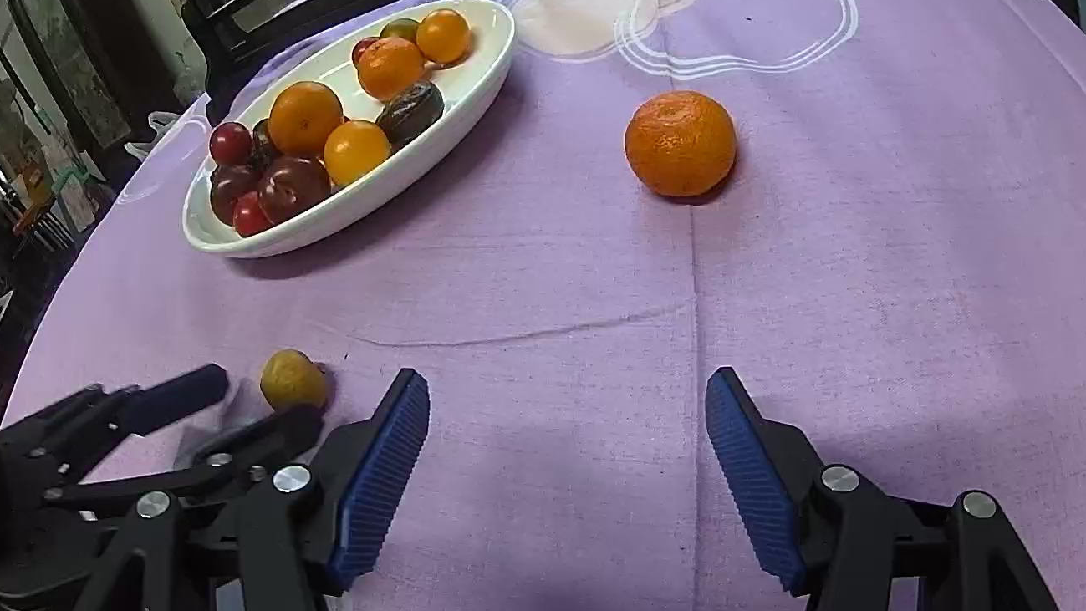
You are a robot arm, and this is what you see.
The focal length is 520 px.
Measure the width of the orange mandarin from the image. 1.7 inches
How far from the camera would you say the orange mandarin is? 7.2 inches
